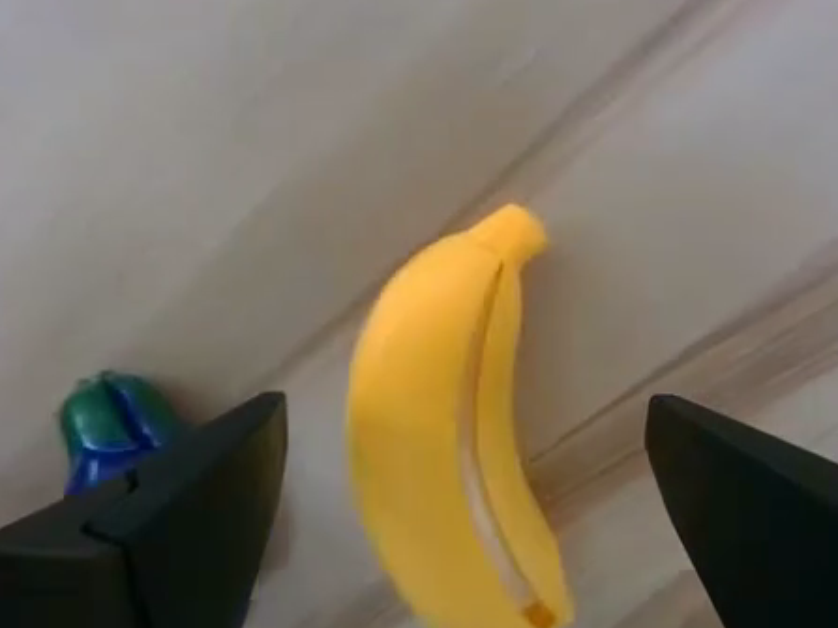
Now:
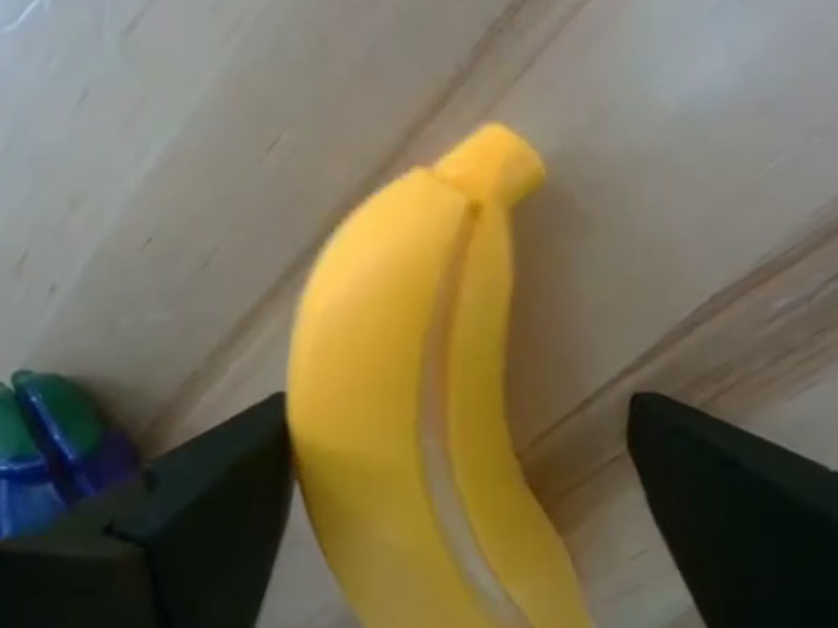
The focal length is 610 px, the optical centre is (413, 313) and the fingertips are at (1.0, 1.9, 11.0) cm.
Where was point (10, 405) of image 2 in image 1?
[102, 397]
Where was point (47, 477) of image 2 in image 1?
[136, 460]
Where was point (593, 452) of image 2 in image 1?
[582, 466]
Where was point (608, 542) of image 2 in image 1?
[591, 543]
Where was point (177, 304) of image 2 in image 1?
[254, 324]
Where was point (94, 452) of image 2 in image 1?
[168, 440]
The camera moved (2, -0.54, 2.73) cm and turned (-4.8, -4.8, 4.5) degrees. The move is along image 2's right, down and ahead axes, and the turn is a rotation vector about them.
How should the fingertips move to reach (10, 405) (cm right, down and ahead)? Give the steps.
Same point in image 1: (102, 397)
Lens distortion: small
With the camera's turn undone = (102, 397) rotated by (4.8, 4.8, -4.5) degrees = (172, 364)
Parallax in x = 172 - 10 = 162 px
Pixels from centre = 172 - 413 = -241 px
Depth = (focal length · move right - pixels from centre · move ahead) / parallax = (610 · 2 - (-241) · 2.73) / 162 = (1220 - (-657.93)) / 162 = 1877.93 / 162 = 11.6 cm
Right of the camera = (x - centre x) · depth / focal length = (10 - 413) · 11.6 / 610 = -7.7 cm
Down from the camera = (y - centre y) · depth / focal length = (405 - 313) · 11.6 / 610 = 1.7 cm
From the fingertips = (right, down, depth) - fingertips = (-7.7, 1.7, 11.6) - (1.0, 1.9, 11.0) = (-8.7, -0.2, 0.6) cm
Between the fingers? no
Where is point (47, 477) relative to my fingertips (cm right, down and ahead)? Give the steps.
Same point in image 1: (136, 460)
Lens distortion: small
With the camera's turn undone = (136, 460) rotated by (4.8, 4.8, -4.5) degrees = (209, 421)
Parallax in x = 209 - 47 = 162 px
Pixels from centre = 209 - 413 = -204 px
Depth = (focal length · move right - pixels from centre · move ahead) / parallax = (610 · 2 - (-204) · 2.73) / 162 = (1220 - (-556.92)) / 162 = 1776.92 / 162 = 11.0 cm
Right of the camera = (x - centre x) · depth / focal length = (47 - 413) · 11.0 / 610 = -6.6 cm
Down from the camera = (y - centre y) · depth / focal length = (477 - 313) · 11.0 / 610 = 3.0 cm
From the fingertips = (right, down, depth) - fingertips = (-6.6, 3.0, 11.0) - (1.0, 1.9, 11.0) = (-7.6, 1.1, 0.0) cm
Between the fingers? no
